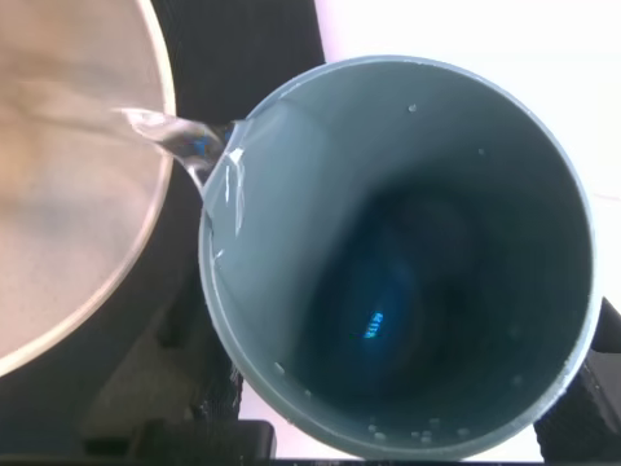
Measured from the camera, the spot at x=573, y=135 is 388 mm away.
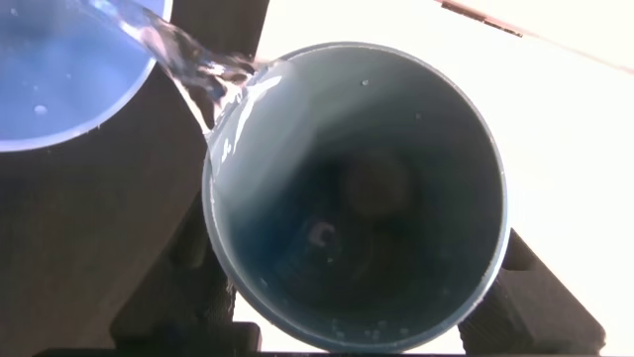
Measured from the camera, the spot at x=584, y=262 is 364 mm away.
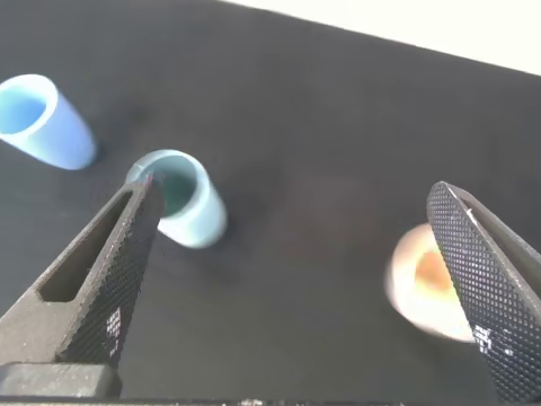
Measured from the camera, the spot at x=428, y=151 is 422 mm away.
